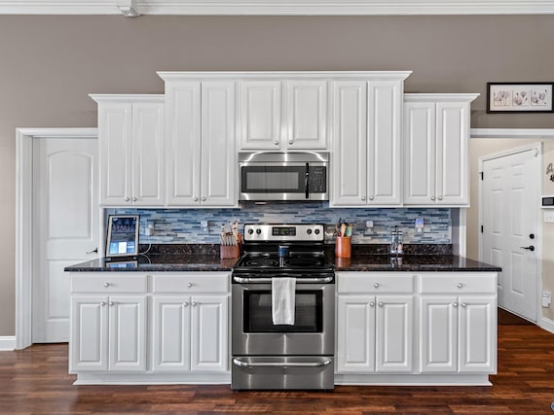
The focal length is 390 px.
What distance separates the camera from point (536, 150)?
444 centimetres

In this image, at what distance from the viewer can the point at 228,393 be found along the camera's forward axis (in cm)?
290

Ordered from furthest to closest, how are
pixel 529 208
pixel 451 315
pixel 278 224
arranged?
pixel 529 208
pixel 278 224
pixel 451 315

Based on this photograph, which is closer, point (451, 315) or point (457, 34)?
point (451, 315)

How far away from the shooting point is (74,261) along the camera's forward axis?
391 centimetres

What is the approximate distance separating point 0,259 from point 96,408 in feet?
6.53

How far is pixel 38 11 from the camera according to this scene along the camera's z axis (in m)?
3.72

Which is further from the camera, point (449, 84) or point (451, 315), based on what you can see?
point (449, 84)

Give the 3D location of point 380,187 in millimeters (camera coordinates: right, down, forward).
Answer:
(880, -175, 3301)

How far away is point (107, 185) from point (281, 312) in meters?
1.86

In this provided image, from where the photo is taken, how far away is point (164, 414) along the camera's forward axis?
262 centimetres

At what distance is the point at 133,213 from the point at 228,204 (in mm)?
1045

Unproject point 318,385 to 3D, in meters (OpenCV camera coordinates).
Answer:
(0.31, 1.34, 2.91)

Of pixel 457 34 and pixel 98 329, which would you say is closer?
pixel 98 329

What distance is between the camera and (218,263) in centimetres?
311

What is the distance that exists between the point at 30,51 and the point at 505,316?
19.9 ft

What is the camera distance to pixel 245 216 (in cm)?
371

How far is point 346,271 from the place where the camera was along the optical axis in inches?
117

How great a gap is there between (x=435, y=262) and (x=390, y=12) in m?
2.38

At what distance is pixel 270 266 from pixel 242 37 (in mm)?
2245

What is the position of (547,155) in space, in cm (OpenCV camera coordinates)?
(302, -59, 431)

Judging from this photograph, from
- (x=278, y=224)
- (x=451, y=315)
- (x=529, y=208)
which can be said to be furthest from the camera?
(x=529, y=208)

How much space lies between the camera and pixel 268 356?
2.92 m
